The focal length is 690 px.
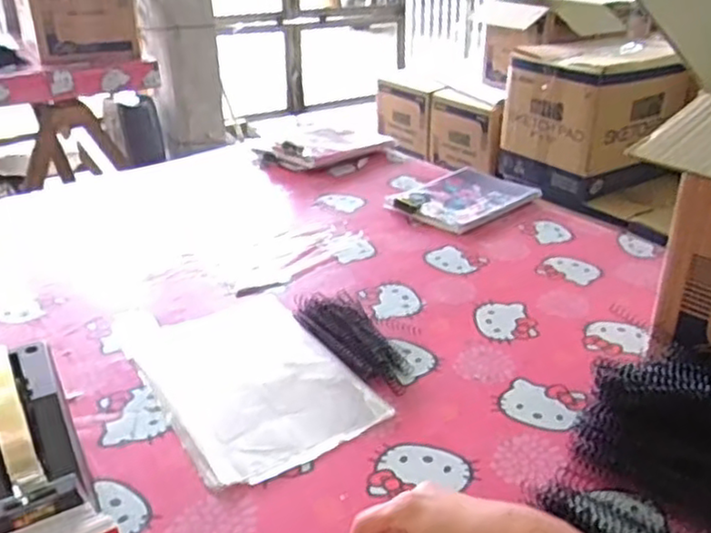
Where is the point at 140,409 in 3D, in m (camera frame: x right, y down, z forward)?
(-0.201, 0.134, 0.672)

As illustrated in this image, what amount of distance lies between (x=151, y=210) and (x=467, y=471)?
0.763 metres

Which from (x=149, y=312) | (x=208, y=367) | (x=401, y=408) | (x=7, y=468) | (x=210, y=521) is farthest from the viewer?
(x=149, y=312)

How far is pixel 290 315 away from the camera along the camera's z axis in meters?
0.818

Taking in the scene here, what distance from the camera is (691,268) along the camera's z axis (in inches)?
24.91

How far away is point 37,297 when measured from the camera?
0.855 meters

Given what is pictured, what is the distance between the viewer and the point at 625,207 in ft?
6.118

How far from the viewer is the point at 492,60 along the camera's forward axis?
7.902 feet

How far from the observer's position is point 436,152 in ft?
8.119

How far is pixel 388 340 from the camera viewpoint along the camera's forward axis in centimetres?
75.1

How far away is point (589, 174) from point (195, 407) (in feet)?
5.085

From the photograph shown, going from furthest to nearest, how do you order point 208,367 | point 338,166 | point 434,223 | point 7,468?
1. point 338,166
2. point 434,223
3. point 208,367
4. point 7,468

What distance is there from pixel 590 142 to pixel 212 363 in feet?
4.847

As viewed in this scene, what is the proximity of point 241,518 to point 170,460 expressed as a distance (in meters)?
0.096

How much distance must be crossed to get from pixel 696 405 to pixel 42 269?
30.87 inches

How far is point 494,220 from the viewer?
105.2 centimetres

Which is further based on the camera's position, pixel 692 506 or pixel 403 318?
pixel 403 318

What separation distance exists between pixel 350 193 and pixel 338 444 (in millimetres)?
600

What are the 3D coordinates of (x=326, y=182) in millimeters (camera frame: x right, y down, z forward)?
(-49, -146, 1200)

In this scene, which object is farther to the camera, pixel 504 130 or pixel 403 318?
pixel 504 130

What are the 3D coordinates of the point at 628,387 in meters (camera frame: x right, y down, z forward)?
(0.235, 0.104, 0.584)

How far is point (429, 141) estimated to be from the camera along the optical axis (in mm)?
2478

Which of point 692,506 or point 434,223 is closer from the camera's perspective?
point 692,506
